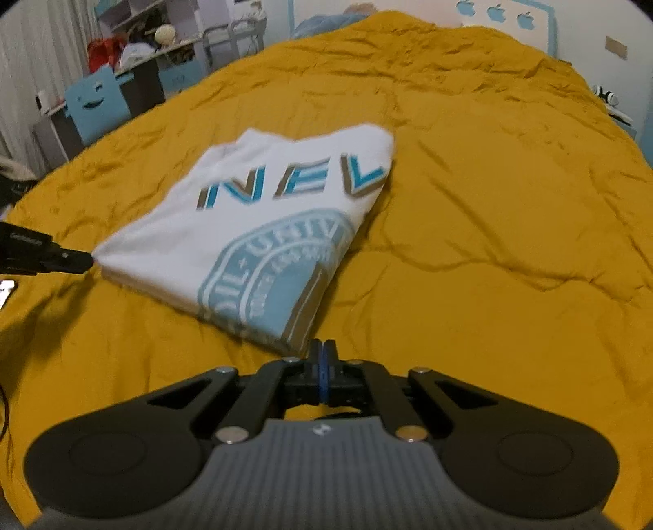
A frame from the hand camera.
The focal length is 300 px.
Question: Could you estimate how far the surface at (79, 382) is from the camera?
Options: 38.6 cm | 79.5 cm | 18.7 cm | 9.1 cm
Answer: 18.7 cm

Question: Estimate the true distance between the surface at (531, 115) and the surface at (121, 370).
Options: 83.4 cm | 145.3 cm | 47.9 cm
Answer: 83.4 cm

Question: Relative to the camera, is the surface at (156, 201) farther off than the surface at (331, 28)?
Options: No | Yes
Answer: No

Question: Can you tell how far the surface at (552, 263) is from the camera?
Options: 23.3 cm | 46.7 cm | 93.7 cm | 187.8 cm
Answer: 23.3 cm

